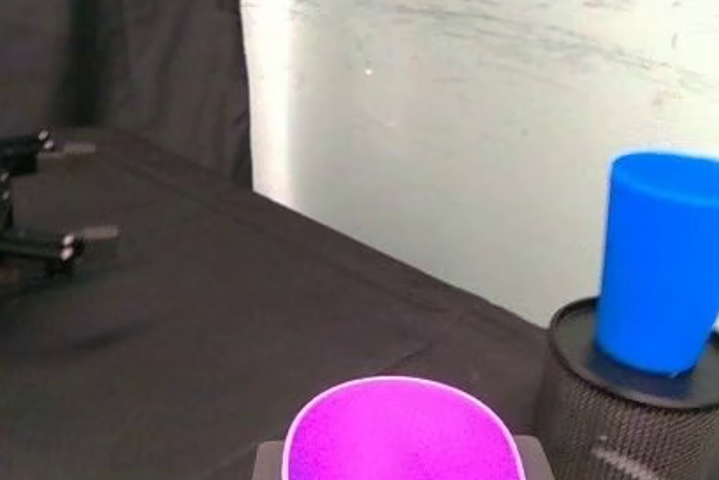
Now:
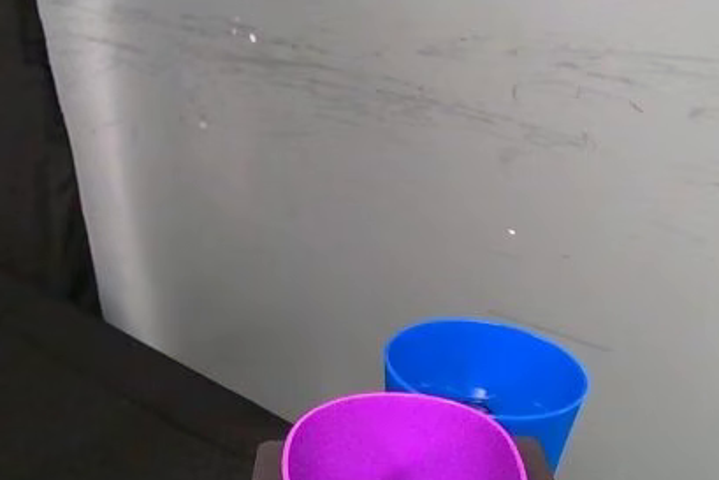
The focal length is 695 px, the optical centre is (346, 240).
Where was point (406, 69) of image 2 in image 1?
[572, 19]
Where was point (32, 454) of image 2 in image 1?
[261, 291]
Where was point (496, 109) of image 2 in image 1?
[655, 56]
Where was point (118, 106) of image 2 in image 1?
[289, 54]
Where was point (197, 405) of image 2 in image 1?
[389, 273]
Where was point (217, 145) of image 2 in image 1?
[379, 90]
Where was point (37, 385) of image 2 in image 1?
[255, 249]
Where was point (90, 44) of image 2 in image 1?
out of view
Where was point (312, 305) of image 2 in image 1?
[453, 240]
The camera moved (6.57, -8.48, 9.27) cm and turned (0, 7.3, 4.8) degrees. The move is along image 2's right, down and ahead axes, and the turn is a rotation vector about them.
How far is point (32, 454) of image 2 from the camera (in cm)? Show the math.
Same point in image 1: (261, 291)
Lens distortion: small
With the camera's turn undone = (261, 291) rotated by (0, -7.3, -4.8) degrees = (174, 303)
Disparity in y = 303 − 454 = -151 px
Pixels from centre = 303 − 240 = 63 px
Depth = (focal length × move down − pixels from centre × move ahead) ÷ disparity = (695 × (-8.48) − 63 × 9.27) ÷ (-151) = (-5893.6 − 584.01) ÷ (-151) = -6477.61 ÷ (-151) = 42.9 cm
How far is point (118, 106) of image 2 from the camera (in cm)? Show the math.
Same point in image 1: (289, 54)
Lens distortion: small
With the camera's turn undone = (289, 54) rotated by (0, -7.3, -4.8) degrees = (183, 60)
Disparity in x = 183 − 118 = 65 px
Pixels from centre = 183 − 346 = -163 px
Depth = (focal length × move right − pixels from centre × move ahead) ÷ disparity = (695 × 6.57 − (-163) × 9.27) ÷ 65 = (4566.15 − (-1511.01)) ÷ 65 = 6077.16 ÷ 65 = 93.5 cm
